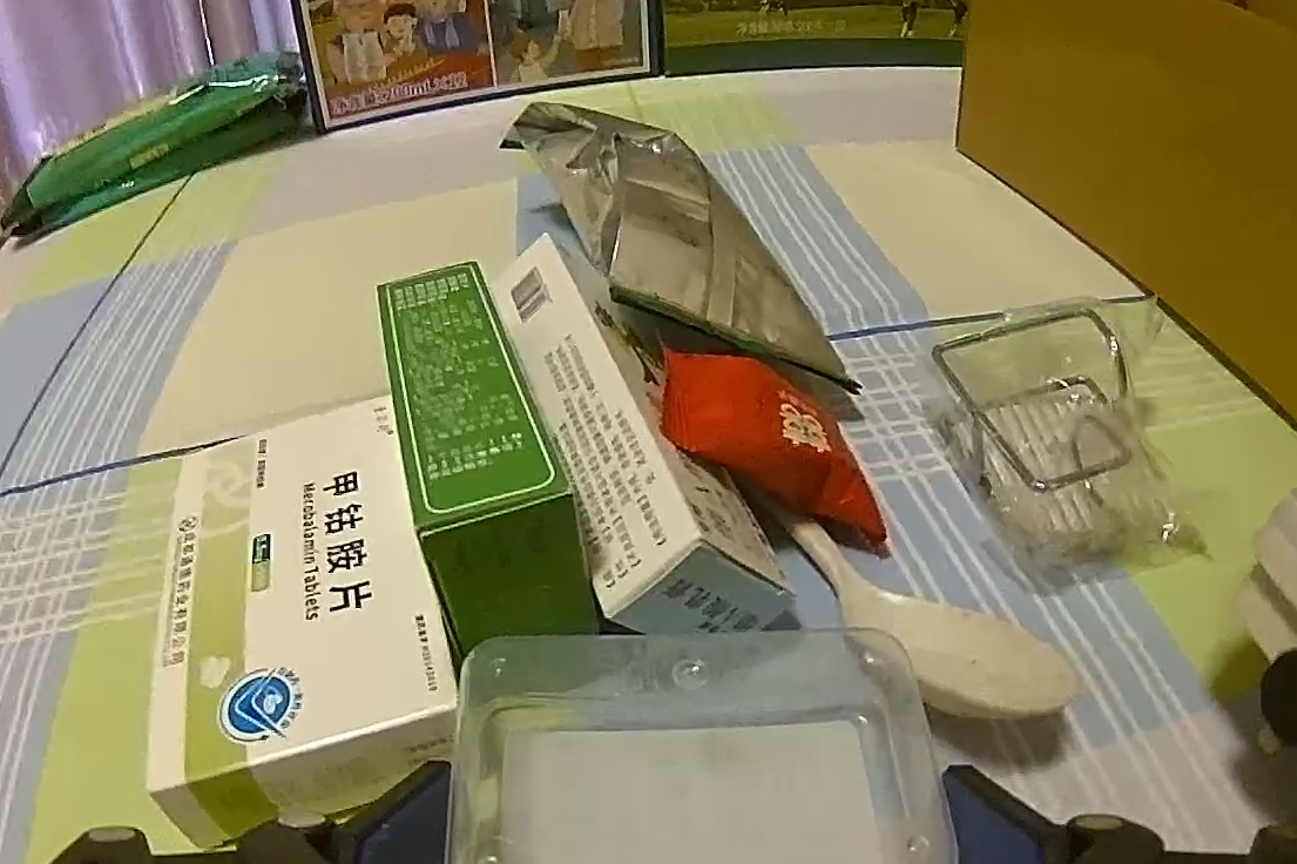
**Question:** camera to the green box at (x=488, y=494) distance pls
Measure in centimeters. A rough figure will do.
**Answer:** 16

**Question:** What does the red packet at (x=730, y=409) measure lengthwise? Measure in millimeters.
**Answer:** 57

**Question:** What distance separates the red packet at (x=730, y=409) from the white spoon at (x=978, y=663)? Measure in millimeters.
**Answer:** 81

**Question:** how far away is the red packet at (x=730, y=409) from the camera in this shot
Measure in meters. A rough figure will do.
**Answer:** 0.20

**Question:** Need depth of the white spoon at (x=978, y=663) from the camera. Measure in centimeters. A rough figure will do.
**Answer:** 18

